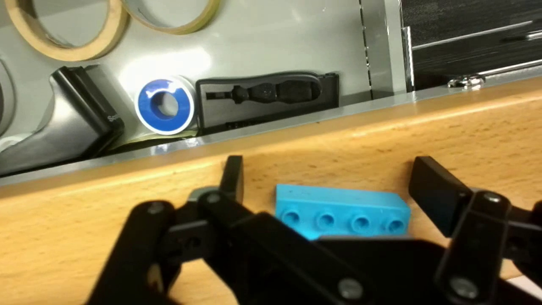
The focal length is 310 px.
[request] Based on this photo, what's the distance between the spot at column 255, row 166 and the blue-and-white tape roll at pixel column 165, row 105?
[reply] 185 millimeters
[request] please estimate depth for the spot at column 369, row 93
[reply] 304 millimeters
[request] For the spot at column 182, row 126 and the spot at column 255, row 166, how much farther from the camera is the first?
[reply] 145 millimeters
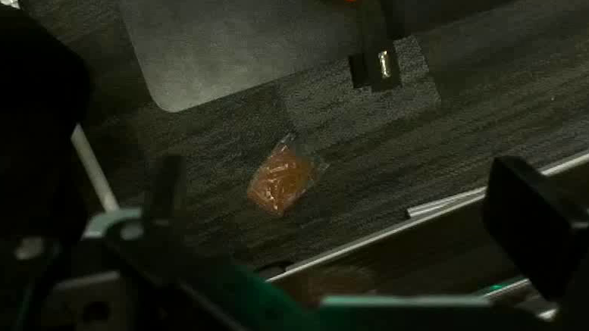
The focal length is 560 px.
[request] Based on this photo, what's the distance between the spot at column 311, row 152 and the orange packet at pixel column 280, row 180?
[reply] 93 millimeters
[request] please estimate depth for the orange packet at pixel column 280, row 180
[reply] 1258 millimeters
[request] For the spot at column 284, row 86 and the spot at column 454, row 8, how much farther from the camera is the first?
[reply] 794 millimeters
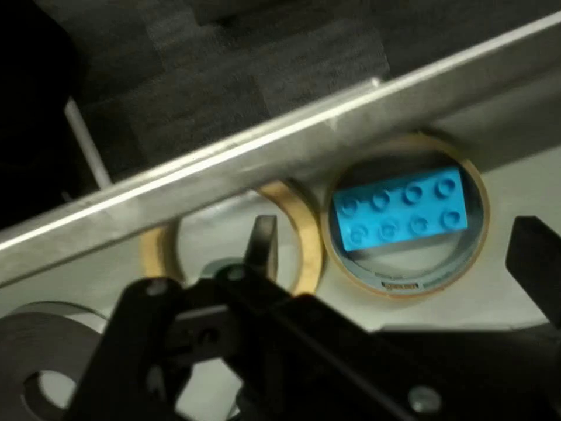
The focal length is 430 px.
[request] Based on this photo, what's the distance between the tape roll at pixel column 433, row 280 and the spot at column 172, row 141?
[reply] 985 millimeters
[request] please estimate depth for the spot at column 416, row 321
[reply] 242 millimeters
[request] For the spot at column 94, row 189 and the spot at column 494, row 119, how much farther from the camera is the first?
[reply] 928 millimeters
